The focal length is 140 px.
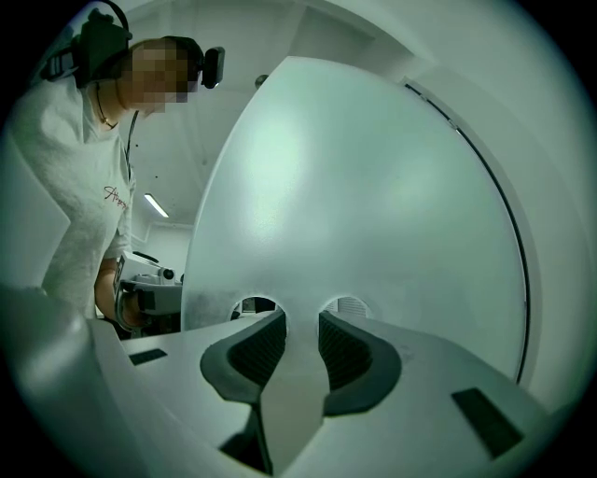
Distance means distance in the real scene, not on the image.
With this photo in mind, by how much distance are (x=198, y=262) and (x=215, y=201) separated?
5.9cm

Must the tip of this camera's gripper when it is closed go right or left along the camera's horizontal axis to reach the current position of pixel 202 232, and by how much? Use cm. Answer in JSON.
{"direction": "left", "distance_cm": 8.1}

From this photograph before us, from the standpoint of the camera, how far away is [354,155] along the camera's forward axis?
5.18 inches

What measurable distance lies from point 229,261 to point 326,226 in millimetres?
89

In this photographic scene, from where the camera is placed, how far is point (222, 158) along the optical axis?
12.5 cm

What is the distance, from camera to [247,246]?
0.379ft

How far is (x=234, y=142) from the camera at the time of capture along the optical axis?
0.13 metres

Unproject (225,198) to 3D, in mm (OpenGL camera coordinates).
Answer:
(-70, 39, -120)

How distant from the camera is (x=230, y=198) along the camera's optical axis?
0.12m

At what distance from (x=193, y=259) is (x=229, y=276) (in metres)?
0.04

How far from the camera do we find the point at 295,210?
12.2 centimetres

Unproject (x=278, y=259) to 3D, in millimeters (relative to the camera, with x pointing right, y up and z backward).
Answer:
(-18, -16, -116)

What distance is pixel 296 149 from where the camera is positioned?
0.13 m

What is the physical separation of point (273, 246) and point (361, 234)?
0.08m

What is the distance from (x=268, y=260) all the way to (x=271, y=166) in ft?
0.29

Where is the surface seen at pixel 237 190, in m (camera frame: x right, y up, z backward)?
(-0.059, 0.046, -0.122)

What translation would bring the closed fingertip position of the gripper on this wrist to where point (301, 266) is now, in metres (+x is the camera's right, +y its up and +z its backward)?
(0.008, 0.030, -0.010)

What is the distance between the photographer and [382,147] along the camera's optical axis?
0.13m

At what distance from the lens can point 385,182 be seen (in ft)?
0.42

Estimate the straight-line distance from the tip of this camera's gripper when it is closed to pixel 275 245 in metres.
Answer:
0.05

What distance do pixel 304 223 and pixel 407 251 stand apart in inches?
4.25
